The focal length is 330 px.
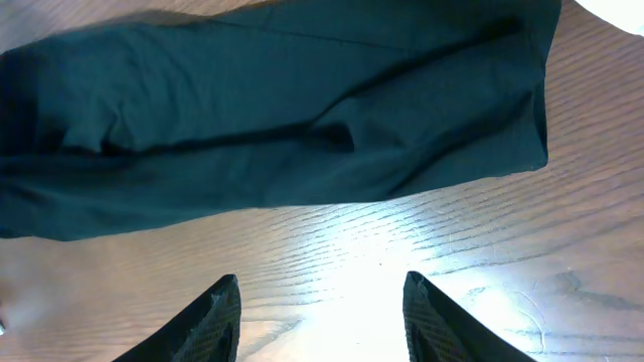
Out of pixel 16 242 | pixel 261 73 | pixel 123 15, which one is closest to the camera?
pixel 261 73

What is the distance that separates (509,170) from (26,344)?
63.6 cm

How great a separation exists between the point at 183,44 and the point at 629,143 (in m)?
0.324

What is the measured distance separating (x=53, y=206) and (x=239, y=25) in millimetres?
261

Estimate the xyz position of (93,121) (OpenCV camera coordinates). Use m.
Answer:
(-0.223, -0.058, 0.319)

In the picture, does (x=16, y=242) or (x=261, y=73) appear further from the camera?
(x=16, y=242)

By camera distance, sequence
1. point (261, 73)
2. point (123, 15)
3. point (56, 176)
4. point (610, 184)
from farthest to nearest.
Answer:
point (56, 176) → point (123, 15) → point (261, 73) → point (610, 184)

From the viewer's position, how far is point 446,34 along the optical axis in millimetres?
213

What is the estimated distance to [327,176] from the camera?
0.250 metres

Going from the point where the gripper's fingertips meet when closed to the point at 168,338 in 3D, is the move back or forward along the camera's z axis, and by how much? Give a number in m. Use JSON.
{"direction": "back", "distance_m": 0.035}

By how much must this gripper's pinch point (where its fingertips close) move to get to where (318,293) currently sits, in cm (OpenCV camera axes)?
(0.0, 6.5, 19.3)

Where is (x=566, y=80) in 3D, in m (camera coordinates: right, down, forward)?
(0.152, -0.061, 0.199)

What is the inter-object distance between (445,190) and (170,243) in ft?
0.871

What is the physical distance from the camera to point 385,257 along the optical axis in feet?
0.855

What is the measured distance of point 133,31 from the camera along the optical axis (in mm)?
284

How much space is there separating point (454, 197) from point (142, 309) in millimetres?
351

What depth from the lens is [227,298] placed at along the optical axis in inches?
3.20

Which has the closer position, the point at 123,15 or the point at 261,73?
the point at 261,73

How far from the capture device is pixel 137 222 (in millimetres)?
318

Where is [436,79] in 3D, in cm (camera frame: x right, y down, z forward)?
(7.9, -6.7, 21.8)

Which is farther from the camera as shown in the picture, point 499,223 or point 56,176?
point 56,176

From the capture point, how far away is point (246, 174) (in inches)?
10.83

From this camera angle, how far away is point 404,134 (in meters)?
0.228

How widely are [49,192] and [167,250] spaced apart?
0.126m

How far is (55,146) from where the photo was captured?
33.8 cm

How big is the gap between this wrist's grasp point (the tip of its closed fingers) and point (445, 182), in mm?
163

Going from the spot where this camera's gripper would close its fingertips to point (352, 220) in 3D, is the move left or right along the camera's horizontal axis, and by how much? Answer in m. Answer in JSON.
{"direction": "right", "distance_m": 0.027}
